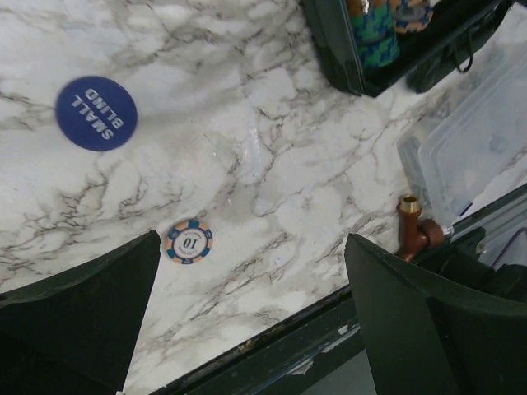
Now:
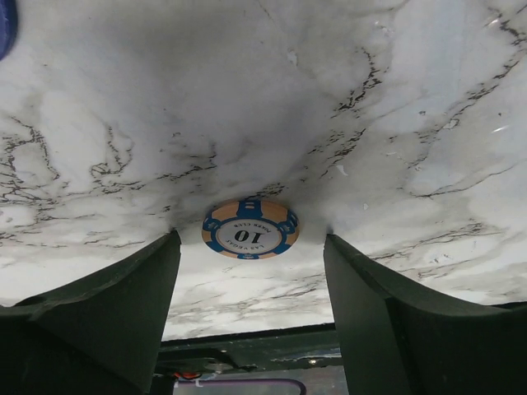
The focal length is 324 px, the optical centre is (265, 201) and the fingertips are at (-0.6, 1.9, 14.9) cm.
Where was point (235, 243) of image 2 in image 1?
[183, 249]
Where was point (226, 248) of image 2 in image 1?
[177, 254]
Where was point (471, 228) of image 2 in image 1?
[283, 236]
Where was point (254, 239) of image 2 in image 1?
[193, 245]
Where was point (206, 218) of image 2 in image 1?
[170, 232]
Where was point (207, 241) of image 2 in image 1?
[168, 249]
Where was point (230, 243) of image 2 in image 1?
[180, 249]
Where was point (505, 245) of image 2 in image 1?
[299, 248]
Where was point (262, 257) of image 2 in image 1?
[195, 261]
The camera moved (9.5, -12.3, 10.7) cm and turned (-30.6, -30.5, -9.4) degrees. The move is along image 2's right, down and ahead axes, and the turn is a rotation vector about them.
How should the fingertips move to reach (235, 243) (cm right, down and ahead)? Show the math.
Match in image 1: (183, 249)
Lens distortion: small
Corrected for the turn = (183, 249) rotated by (30.6, 30.5, 9.4) degrees = (373, 65)
Parallax in y = 65 - 243 = -178 px
Pixels from centre = 65 - 201 = -136 px
Depth = (focal length * move down - pixels from centre * move ahead) / parallax = (324 * (-12.3) - (-136) * 10.7) / (-178) = (-3985.2 - (-1455.2)) / (-178) = -2530 / (-178) = 14.2 cm
Right of the camera = (x - centre x) * depth / focal length = (235 - 265) * 14.2 / 324 = -1.3 cm
Down from the camera = (y - centre y) * depth / focal length = (243 - 201) * 14.2 / 324 = 1.8 cm
Offset = (right, down, depth) - fingertips = (-1.3, 1.8, 14.2) - (-0.6, 1.9, 14.9) = (-0.7, -0.1, -0.7) cm
Between the fingers? yes
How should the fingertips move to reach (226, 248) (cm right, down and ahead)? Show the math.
Match in image 1: (177, 254)
Lens distortion: small
Corrected for the turn = (177, 254) rotated by (30.6, 30.5, 9.4) degrees = (365, 70)
Parallax in y = 70 - 248 = -178 px
Pixels from centre = 70 - 201 = -131 px
Depth = (focal length * move down - pixels from centre * move ahead) / parallax = (324 * (-12.3) - (-131) * 10.7) / (-178) = (-3985.2 - (-1401.7)) / (-178) = -2583.5 / (-178) = 14.5 cm
Right of the camera = (x - centre x) * depth / focal length = (226 - 265) * 14.5 / 324 = -1.7 cm
Down from the camera = (y - centre y) * depth / focal length = (248 - 201) * 14.5 / 324 = 2.1 cm
Offset = (right, down, depth) - fingertips = (-1.7, 2.1, 14.5) - (-0.6, 1.9, 14.9) = (-1.1, 0.2, -0.4) cm
Between the fingers? yes
